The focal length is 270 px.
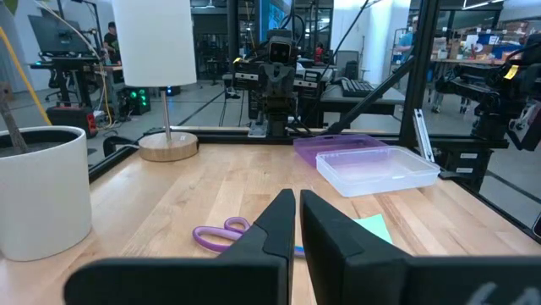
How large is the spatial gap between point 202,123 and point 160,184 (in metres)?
3.161

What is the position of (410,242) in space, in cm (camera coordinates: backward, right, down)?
(-36.7, 18.6, 11.8)

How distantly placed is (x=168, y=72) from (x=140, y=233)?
349 millimetres

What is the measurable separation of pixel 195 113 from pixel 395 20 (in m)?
3.519

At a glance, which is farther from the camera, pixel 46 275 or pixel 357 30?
pixel 357 30

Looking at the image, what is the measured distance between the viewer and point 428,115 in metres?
5.135

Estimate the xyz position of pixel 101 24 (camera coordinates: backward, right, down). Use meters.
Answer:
(-4.244, -2.680, -2.048)

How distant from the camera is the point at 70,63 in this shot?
11.830 ft

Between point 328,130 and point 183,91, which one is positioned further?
point 183,91

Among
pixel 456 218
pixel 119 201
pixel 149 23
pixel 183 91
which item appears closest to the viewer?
pixel 456 218

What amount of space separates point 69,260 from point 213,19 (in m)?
5.390

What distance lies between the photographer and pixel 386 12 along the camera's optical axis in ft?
14.618

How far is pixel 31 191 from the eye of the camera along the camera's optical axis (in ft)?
0.977

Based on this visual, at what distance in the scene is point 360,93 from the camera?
1.159 meters

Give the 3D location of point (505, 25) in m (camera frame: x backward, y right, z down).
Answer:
(-4.428, 3.810, -2.106)

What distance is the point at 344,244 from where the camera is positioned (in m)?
0.064

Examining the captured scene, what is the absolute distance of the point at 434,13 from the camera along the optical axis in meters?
0.642

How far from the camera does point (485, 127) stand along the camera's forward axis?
0.782 meters

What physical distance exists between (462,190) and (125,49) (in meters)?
0.717

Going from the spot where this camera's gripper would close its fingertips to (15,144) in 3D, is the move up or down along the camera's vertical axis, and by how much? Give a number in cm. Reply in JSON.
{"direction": "up", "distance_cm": 3.2}

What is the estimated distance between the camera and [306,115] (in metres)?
1.163

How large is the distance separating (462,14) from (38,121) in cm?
682.6

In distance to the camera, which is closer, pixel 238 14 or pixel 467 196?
pixel 467 196

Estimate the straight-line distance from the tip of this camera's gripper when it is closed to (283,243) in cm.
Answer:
4.6

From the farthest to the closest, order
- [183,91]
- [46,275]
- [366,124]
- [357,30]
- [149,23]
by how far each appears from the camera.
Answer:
[183,91], [357,30], [366,124], [149,23], [46,275]

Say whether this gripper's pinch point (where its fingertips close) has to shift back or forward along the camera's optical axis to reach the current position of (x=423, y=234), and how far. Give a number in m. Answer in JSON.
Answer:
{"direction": "forward", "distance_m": 0.273}

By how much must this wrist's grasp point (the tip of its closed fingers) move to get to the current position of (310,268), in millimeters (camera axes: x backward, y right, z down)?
(20, 2, 18)
